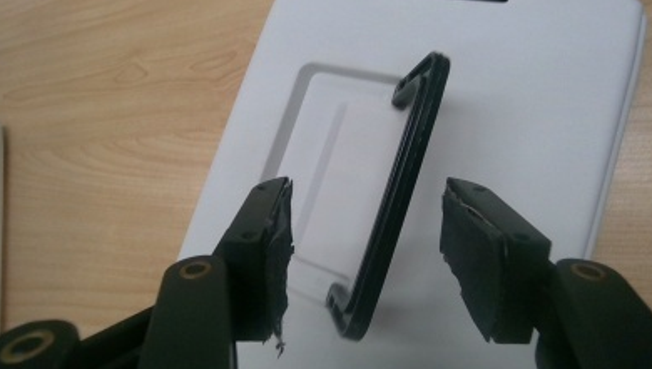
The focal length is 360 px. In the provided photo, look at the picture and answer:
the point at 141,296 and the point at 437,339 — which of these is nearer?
the point at 437,339

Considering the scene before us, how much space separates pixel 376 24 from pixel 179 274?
0.516ft

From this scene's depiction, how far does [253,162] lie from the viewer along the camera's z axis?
188 millimetres

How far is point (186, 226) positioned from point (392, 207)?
155 mm

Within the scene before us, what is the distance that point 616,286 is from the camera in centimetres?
6.0

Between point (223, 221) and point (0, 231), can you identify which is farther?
point (0, 231)

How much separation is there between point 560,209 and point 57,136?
0.334 m

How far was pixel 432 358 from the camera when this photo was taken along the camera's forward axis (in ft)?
0.467

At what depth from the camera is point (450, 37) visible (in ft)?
0.547

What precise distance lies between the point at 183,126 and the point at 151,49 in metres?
0.071

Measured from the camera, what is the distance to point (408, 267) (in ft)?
0.502

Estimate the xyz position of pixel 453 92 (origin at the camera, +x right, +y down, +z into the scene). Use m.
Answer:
(0.058, -0.041, 0.162)

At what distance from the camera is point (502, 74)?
15.6 cm

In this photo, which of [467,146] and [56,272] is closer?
[467,146]

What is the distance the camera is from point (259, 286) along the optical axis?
74mm

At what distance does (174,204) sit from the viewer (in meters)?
0.234

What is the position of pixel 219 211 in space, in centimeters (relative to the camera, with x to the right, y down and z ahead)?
(-5.5, 1.4, 18.8)

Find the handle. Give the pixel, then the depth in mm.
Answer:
[395,192], 119 mm
